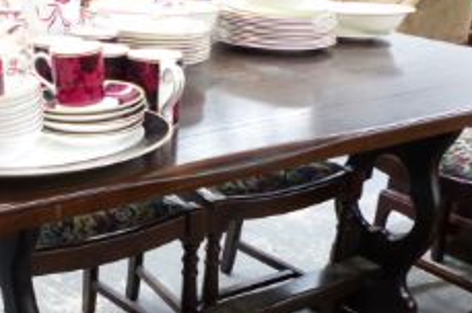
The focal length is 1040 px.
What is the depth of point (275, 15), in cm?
210.8
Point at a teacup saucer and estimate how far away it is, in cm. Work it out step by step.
Position in the image: (108, 103)
Opposite edges: (46, 112), (143, 91)
Size in pixels = √((143 − 46)² + (112 − 91)²) = 99 px
True size ≈ 14.7 cm
Depth = focal length × true size / size in pixels = 1040 × 14.7 / 99 = 154.4 cm
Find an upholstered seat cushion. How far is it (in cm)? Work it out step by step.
Position in the image: (106, 223)
Opposite edges: (38, 239), (180, 204)
Size in pixels = √((180 − 38)² + (239 − 204)²) = 146 px
True size ≈ 29.7 cm
Depth = focal length × true size / size in pixels = 1040 × 29.7 / 146 = 211.6 cm
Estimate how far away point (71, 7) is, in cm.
186.4
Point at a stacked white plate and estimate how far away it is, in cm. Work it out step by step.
Position in the image: (153, 7)
Opposite edges: (87, 7), (217, 11)
Size in pixels = √((217 − 87)² + (11 − 7)²) = 130 px
True size ≈ 26.0 cm
Depth = focal length × true size / size in pixels = 1040 × 26.0 / 130 = 208.0 cm
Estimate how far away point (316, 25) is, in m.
2.120
